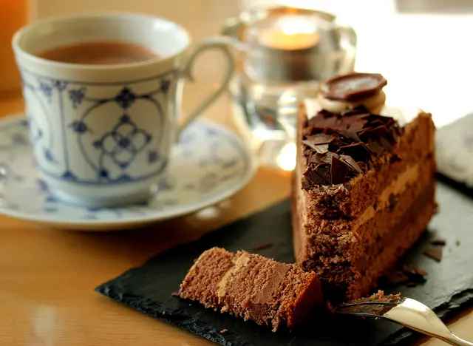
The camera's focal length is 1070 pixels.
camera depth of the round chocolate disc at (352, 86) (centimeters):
51.3
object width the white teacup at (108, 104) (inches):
3.5
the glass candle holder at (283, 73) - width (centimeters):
7.5
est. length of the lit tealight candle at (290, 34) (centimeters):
3.3
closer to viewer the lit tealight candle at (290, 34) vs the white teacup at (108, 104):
white teacup
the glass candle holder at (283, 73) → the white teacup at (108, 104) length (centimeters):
12.9
